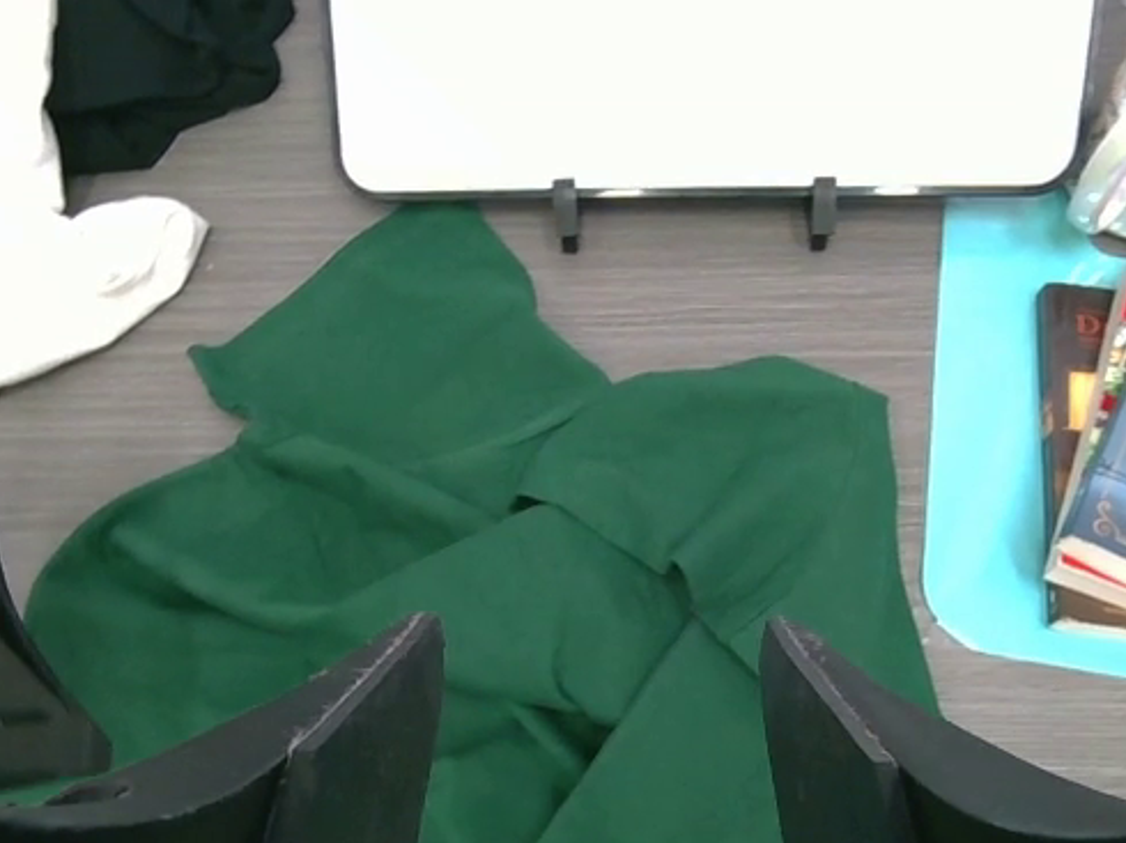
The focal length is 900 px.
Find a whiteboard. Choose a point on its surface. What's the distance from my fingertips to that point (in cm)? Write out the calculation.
Where the fingertips would meet: pixel (598, 645), depth: about 14.9 cm
Whiteboard: pixel (476, 90), depth: about 49.5 cm
Forward = object depth - fingertip depth = 49.5 - 14.9 = 34.6 cm
Right of the fingertips: about -7.4 cm
Down from the fingertips: about -26.5 cm
Total distance = sqrt(forward^2 + right^2 + down^2) = sqrt(34.6^2 + (-7.4)^2 + (-26.5)^2) = 44.2 cm
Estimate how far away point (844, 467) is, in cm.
41.7
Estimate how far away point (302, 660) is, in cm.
42.1
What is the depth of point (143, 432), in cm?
47.9
